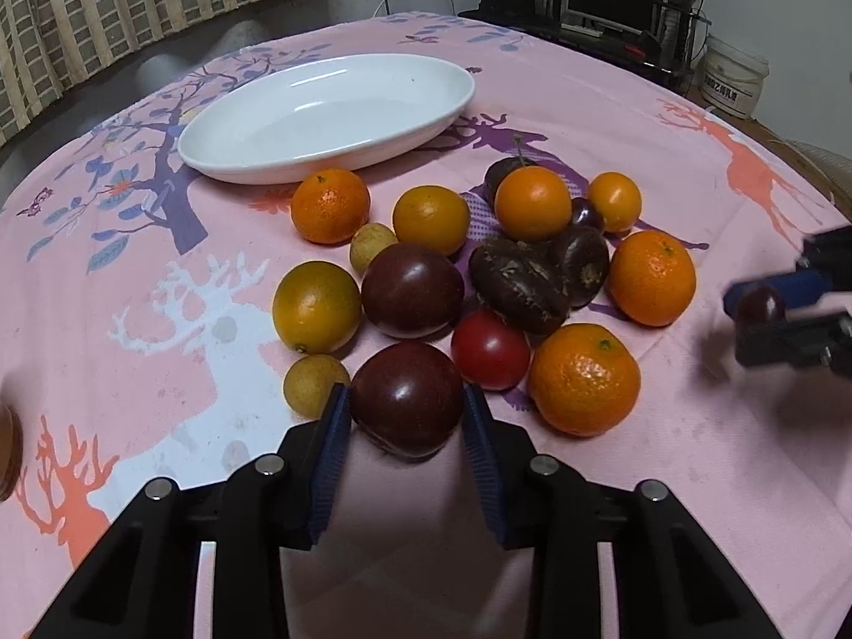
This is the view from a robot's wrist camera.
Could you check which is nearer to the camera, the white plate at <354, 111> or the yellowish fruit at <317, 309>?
yellowish fruit
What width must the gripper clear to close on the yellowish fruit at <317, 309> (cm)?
3.5
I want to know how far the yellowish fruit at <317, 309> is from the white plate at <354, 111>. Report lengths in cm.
24.4
